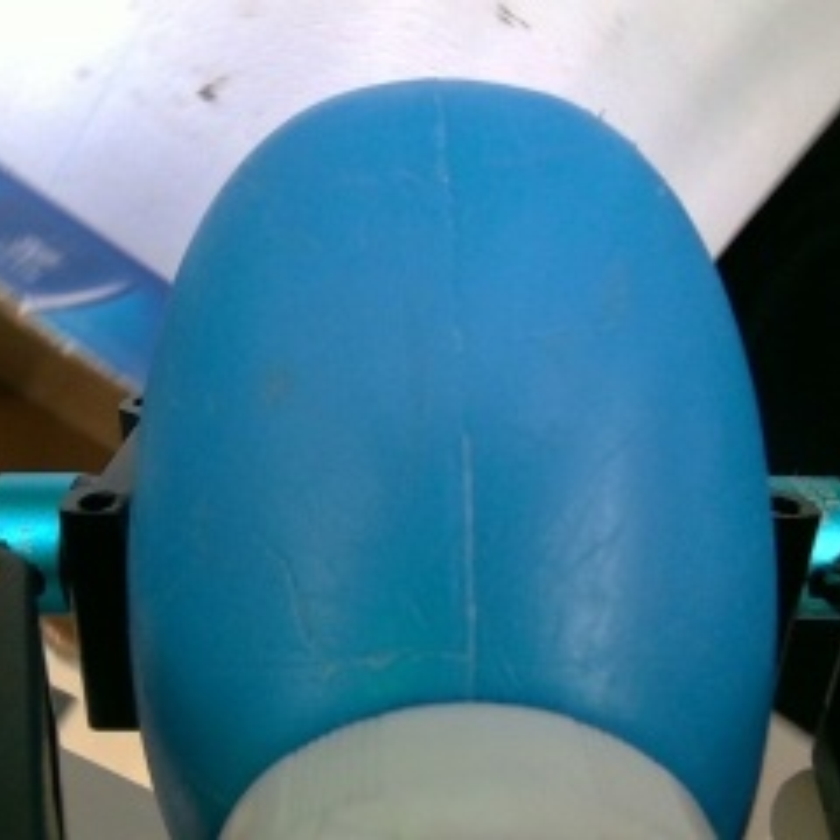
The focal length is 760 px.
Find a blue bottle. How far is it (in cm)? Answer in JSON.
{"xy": [442, 404], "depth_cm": 6.8}
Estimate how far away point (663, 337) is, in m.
0.07
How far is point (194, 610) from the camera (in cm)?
6.9
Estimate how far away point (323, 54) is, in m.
0.35
